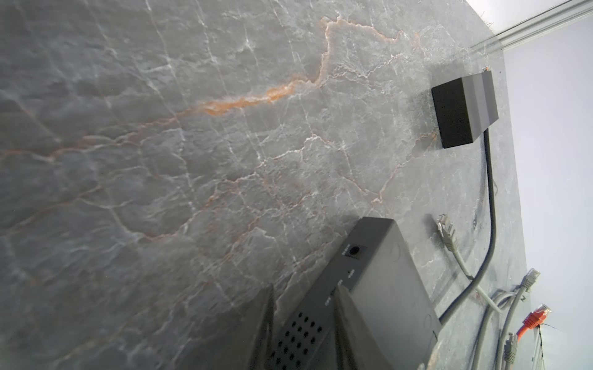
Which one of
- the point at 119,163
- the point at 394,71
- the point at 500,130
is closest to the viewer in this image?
the point at 119,163

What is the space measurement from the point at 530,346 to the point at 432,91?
0.639 metres

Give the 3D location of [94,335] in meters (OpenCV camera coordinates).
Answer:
(-0.067, 0.047, 0.068)

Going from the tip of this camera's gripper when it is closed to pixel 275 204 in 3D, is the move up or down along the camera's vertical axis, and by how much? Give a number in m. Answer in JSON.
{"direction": "up", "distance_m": 0.040}

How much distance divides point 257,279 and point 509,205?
57.2 cm

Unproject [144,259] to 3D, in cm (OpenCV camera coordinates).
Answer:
(-5.7, 2.6, 7.6)

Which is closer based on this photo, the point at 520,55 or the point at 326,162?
the point at 326,162

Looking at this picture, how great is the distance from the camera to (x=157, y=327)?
0.077 m

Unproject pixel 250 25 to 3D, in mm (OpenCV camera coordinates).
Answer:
(-25, -75, 107)

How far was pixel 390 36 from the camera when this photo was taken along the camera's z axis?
0.620 feet

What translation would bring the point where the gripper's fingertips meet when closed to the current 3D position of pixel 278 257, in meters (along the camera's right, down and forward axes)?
(-0.010, -0.014, 0.015)

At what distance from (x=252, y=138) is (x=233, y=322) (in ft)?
0.262

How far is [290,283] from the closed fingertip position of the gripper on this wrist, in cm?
1.8

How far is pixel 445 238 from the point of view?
0.722 ft

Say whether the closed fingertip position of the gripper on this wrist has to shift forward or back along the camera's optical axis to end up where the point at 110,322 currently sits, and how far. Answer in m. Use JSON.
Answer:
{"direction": "back", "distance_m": 0.024}

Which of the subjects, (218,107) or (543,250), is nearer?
(218,107)

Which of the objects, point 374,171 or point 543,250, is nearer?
point 374,171

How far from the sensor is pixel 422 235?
0.658 feet

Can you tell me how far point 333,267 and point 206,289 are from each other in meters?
0.066

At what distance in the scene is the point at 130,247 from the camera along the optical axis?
7.4 centimetres

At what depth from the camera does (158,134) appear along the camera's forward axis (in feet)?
0.267

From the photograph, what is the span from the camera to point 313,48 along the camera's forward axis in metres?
0.132

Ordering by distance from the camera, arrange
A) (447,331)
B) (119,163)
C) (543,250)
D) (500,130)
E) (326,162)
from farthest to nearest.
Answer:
(543,250)
(500,130)
(447,331)
(326,162)
(119,163)

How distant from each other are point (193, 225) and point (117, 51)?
0.215ft

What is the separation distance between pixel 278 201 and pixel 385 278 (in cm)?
7.2

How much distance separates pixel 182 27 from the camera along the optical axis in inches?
3.49

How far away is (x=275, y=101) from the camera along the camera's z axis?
0.113m
